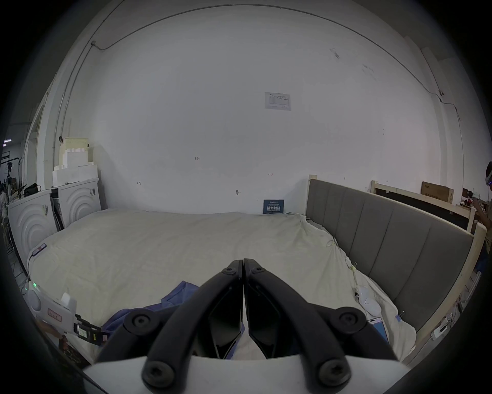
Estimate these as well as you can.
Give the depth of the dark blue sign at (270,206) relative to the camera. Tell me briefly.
About 48.9 inches from the camera.
